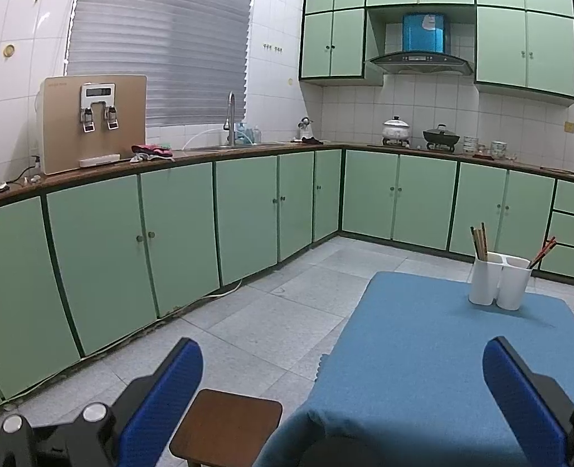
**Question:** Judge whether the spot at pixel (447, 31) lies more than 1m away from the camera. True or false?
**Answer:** true

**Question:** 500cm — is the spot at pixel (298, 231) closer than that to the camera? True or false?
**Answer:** true

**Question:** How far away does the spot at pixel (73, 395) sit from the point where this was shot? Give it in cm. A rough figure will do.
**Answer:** approx. 104cm

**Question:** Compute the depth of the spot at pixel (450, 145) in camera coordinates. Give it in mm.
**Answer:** approx. 2432mm

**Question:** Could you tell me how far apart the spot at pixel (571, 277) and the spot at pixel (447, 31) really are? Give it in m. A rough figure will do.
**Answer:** approx. 2.23m

